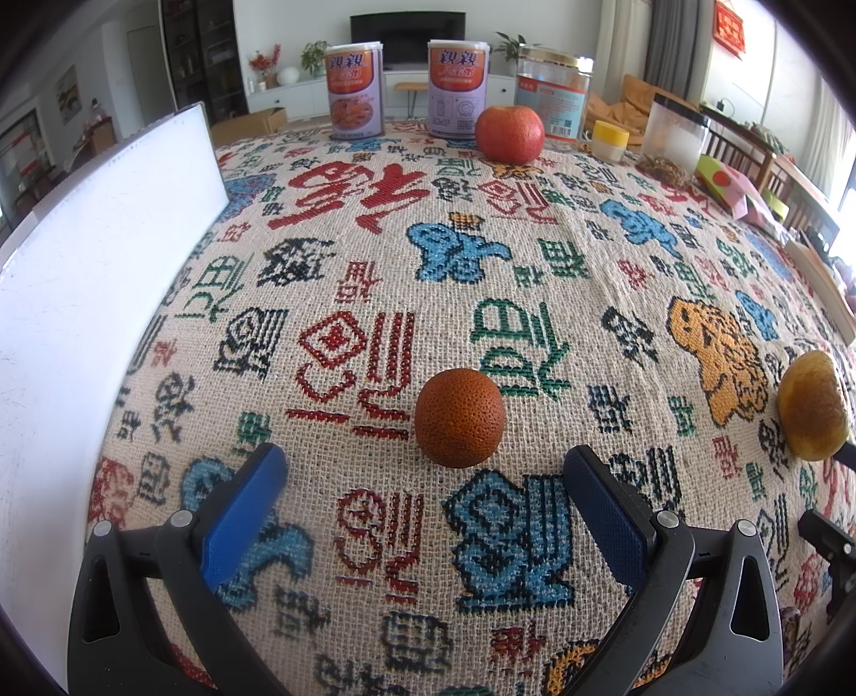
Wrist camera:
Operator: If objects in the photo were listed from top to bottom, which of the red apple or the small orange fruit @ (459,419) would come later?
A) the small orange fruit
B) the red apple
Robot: A) the small orange fruit
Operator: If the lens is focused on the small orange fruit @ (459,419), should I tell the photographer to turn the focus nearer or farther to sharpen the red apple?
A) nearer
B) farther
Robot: B) farther
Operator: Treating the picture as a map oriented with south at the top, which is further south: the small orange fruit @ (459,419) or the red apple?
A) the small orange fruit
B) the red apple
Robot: B) the red apple
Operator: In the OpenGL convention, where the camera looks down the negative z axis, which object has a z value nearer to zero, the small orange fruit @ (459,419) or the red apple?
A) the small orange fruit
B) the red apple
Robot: A) the small orange fruit
